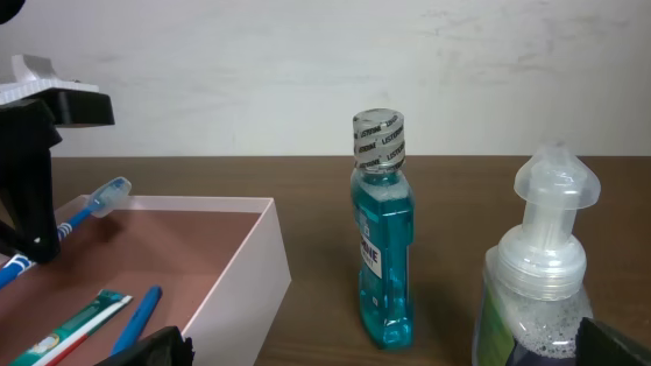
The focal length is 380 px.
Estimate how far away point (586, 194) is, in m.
0.164
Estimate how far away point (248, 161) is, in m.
0.647
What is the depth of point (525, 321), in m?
0.179
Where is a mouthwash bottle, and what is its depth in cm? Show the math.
Pixel: (381, 188)
Edge pixels: (359, 230), (413, 226)
Span in pixels = √((413 - 359)² + (230 - 226)²) = 54 px
Actual span ≈ 3.6 cm
Depth = focal length · actual span / span in pixels = 380 · 3.6 / 54 = 25.3 cm
